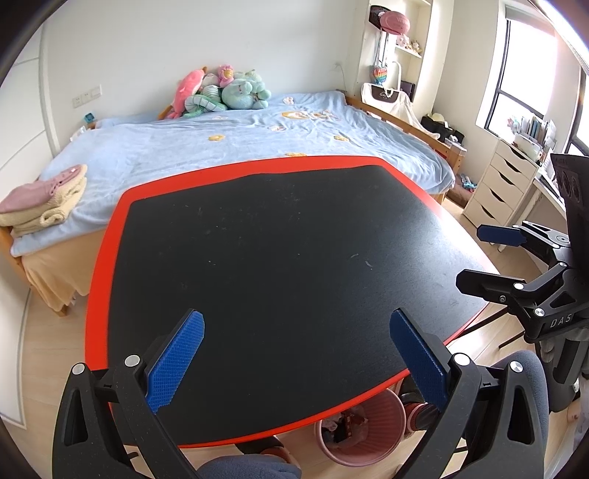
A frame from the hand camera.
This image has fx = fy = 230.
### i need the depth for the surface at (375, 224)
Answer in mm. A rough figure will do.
394

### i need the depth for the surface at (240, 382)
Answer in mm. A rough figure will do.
203

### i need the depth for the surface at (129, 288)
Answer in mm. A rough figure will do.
255

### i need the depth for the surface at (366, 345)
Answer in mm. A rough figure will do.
243

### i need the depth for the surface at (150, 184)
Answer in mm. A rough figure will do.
430

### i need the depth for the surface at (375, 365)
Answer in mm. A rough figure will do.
225

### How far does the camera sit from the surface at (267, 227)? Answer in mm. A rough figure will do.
362

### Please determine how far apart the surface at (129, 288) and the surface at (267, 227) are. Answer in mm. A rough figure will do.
238

